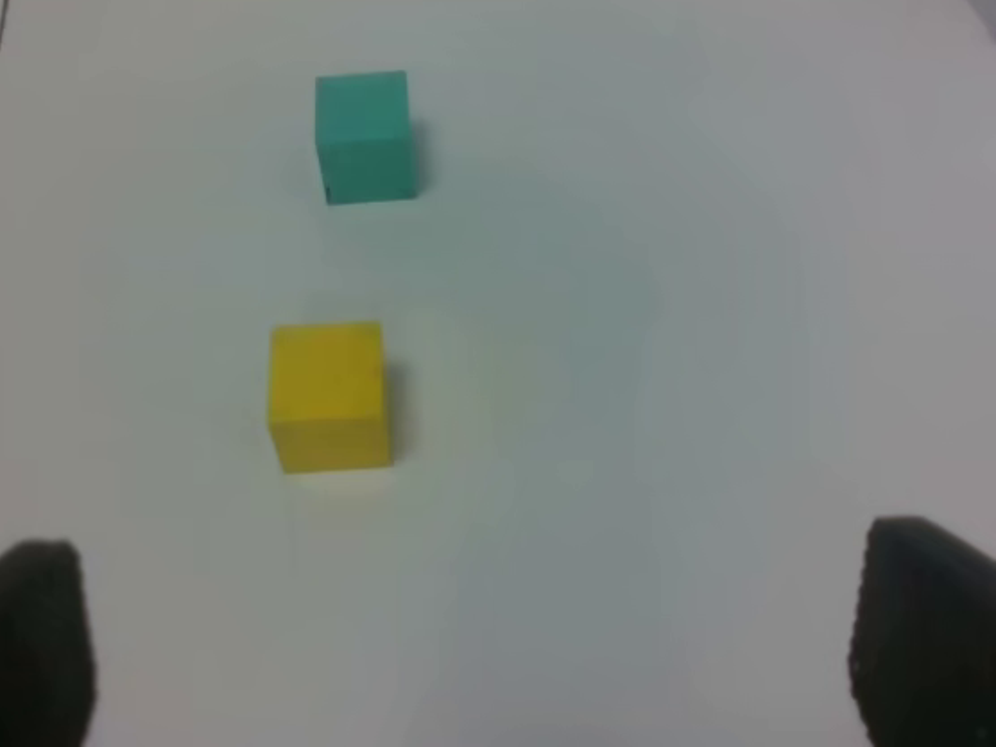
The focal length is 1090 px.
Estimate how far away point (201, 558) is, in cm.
37.2
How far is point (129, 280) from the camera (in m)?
0.45
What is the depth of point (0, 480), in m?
0.39
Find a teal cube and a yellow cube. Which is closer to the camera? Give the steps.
Teal cube: pixel (364, 145), depth ≈ 43.5 cm
Yellow cube: pixel (325, 393), depth ≈ 36.6 cm
Comparison: 36.6 < 43.5
Closer: yellow cube
